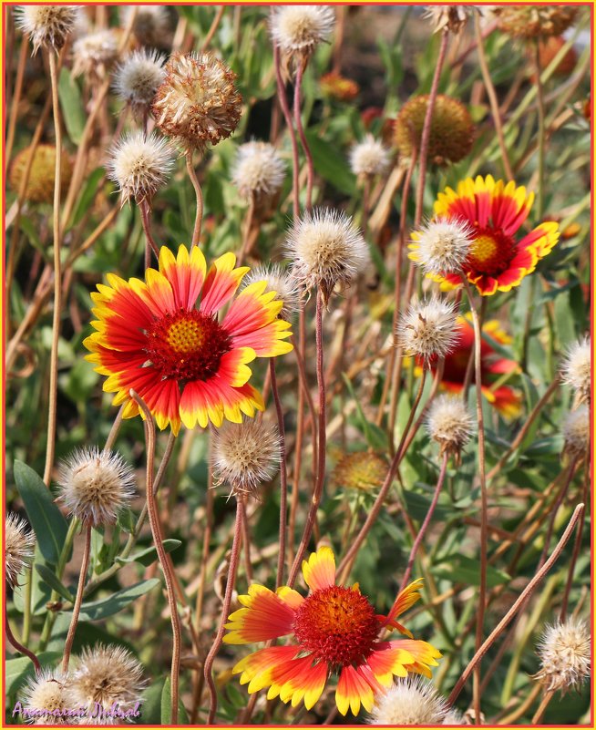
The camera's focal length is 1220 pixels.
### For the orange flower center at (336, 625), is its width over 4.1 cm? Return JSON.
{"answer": false}

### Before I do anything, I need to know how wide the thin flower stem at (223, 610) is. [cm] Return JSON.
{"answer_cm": 0.2}

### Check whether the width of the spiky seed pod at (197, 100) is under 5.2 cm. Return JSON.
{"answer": true}

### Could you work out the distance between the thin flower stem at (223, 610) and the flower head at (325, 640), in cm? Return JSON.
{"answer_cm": 3.4}

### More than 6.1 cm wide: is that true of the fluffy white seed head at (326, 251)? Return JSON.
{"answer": false}

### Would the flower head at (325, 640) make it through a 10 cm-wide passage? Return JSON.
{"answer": true}

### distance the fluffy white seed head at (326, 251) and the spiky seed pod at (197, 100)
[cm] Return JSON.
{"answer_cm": 6.4}

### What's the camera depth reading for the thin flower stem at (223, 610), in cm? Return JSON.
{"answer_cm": 36.4}

